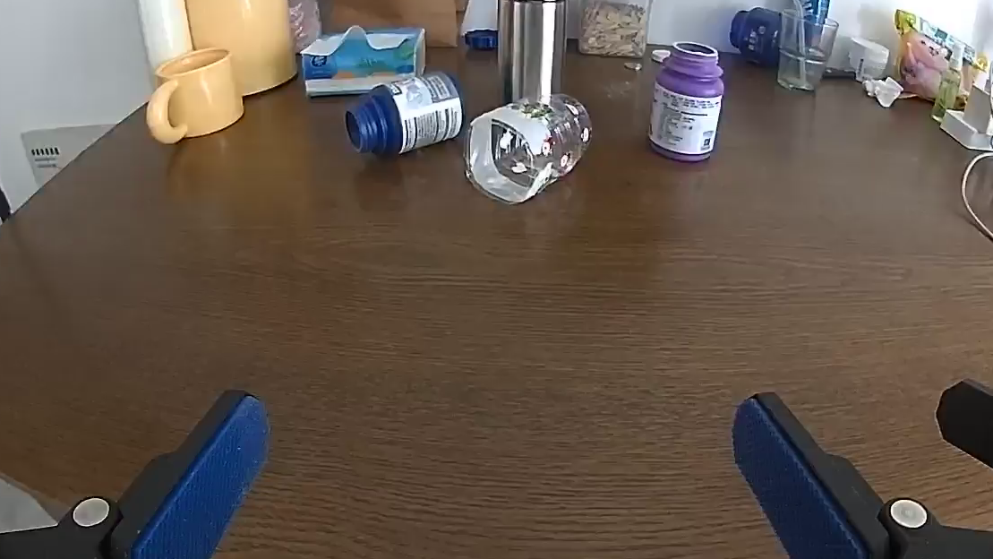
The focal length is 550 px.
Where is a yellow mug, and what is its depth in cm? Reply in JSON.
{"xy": [194, 96], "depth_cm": 52.2}
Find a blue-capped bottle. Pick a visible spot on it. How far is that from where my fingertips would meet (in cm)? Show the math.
Where the fingertips would meet: pixel (496, 380), depth ~ 13.1 cm
Blue-capped bottle: pixel (406, 111), depth ~ 45.9 cm
Ahead = object depth - fingertip depth = 45.9 - 13.1 = 32.8 cm
Right of the fingertips ~ -7.7 cm
Down from the fingertips ~ -14.1 cm
Total distance = sqrt(ahead**2 + right**2 + down**2) = sqrt(32.8**2 + (-7.7)**2 + (-14.1)**2) = 36.5 cm
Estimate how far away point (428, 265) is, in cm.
36.6
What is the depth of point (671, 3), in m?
0.792
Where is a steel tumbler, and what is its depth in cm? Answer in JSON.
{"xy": [530, 35], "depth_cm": 46.6}
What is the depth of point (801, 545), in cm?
7.0
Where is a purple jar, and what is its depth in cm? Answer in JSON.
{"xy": [687, 102], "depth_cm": 45.4}
